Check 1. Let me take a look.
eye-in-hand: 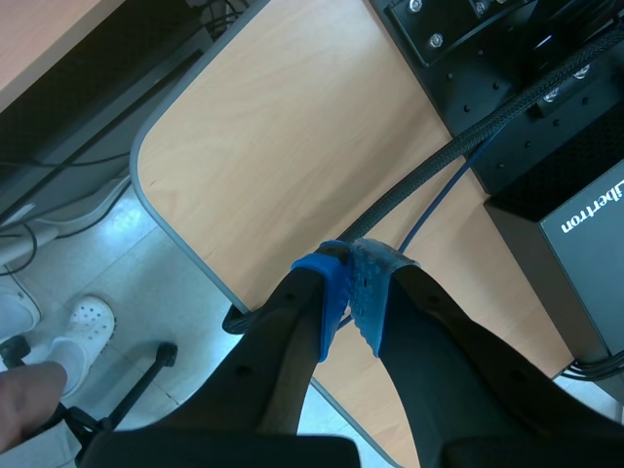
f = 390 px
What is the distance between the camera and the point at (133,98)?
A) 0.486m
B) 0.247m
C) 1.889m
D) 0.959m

A

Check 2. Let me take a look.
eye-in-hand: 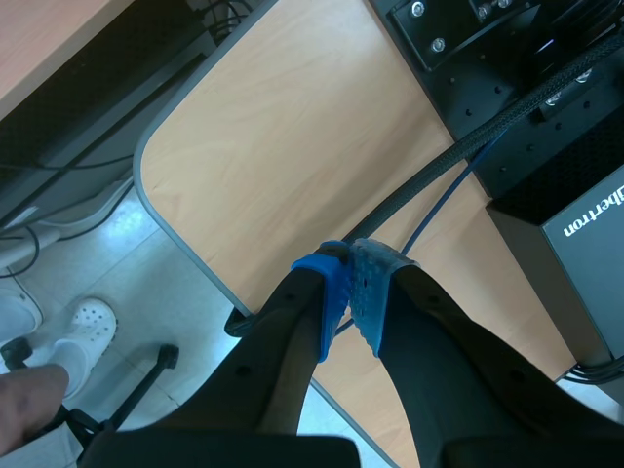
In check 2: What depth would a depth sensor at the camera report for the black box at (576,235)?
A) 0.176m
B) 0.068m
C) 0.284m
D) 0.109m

C

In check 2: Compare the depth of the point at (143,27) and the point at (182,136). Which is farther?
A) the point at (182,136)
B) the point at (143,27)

B

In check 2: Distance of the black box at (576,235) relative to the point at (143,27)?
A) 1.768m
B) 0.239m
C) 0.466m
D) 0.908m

C

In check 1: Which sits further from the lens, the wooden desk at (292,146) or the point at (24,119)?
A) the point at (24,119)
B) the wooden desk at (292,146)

A

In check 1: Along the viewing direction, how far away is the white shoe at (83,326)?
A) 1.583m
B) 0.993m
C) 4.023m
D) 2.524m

B

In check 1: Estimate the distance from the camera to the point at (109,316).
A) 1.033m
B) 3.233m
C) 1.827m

A

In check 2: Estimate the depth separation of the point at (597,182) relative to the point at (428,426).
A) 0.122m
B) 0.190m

B

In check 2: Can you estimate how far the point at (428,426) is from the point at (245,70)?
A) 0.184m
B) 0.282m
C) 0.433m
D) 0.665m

B

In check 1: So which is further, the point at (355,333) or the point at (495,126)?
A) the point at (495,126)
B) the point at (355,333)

B

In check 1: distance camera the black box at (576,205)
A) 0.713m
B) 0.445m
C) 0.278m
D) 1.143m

C

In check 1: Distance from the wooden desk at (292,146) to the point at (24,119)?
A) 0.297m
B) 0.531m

A

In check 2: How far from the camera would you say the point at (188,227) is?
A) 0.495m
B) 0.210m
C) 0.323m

C

